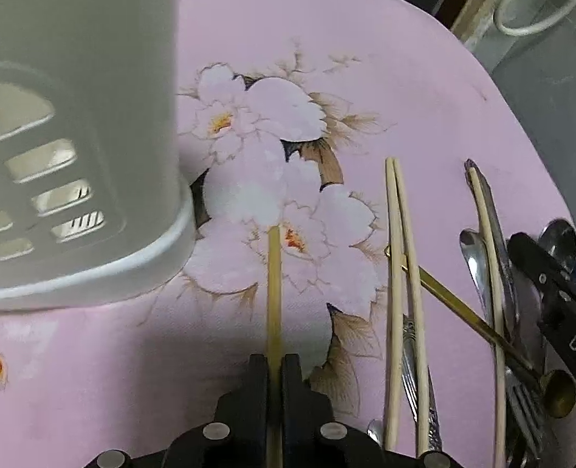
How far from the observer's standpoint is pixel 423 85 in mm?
234

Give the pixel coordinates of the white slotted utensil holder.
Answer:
(20, 129)

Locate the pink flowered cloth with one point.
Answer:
(48, 402)

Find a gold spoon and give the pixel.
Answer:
[557,398]

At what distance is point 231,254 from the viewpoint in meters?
0.138

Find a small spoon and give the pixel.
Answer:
[472, 255]

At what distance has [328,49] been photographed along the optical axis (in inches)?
8.82

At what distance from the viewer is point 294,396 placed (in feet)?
0.293

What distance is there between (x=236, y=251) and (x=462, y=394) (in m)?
0.126

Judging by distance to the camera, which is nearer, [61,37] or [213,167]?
[61,37]

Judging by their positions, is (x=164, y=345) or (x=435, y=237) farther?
(x=435, y=237)

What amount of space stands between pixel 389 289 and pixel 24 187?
0.144 meters

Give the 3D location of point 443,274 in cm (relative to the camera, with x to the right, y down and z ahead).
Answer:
(8.0, 1.9, 16.0)

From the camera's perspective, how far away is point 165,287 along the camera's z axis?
0.413 ft

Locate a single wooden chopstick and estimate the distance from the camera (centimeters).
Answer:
[274, 282], 13.6 centimeters

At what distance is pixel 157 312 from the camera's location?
12.1cm

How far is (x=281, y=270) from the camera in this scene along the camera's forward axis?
139mm

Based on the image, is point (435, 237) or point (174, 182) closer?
point (174, 182)

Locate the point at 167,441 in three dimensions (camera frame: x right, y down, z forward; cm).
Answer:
(-4.3, 7.4, 9.9)

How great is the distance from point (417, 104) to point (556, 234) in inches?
5.07

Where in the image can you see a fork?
(525,402)

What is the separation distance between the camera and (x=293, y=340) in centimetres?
12.7

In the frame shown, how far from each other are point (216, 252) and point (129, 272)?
39 mm
